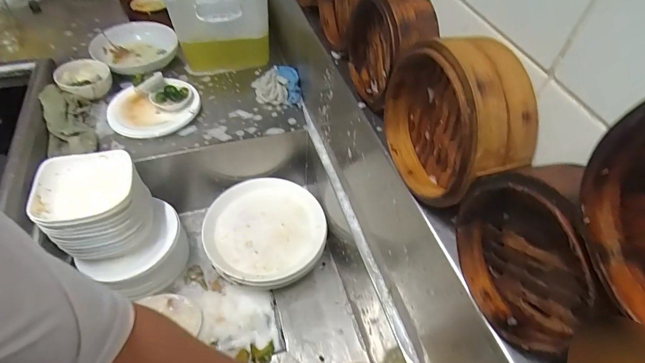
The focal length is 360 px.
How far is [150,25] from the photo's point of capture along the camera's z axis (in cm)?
103.5

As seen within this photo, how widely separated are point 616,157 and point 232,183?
77.5 cm

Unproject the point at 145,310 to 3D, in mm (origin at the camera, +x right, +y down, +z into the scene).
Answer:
(-189, 137, 389)

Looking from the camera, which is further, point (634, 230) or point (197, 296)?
point (197, 296)

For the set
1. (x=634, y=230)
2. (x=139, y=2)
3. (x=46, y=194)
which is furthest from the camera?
(x=139, y=2)

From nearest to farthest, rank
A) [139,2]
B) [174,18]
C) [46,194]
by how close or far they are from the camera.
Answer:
[46,194], [174,18], [139,2]

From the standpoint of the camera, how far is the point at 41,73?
819 millimetres

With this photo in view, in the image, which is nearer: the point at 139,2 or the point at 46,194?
the point at 46,194

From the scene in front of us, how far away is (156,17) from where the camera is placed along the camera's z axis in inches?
39.83

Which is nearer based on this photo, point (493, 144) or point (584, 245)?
point (584, 245)

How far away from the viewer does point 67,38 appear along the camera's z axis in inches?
41.78

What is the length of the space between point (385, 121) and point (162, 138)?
21.37 inches

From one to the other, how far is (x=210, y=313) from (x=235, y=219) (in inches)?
7.91

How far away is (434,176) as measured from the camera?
424 millimetres

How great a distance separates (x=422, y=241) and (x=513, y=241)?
44.2 cm

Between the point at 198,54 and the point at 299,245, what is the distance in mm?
584

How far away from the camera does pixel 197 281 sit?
0.787 m

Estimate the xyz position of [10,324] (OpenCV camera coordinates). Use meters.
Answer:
(-0.208, 0.095, 0.244)

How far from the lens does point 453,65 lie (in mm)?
303

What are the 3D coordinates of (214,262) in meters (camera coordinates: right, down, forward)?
(-0.221, 0.166, 0.747)

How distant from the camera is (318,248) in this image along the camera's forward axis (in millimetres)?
747

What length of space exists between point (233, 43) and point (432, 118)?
67.9 centimetres

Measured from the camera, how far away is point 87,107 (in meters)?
0.829
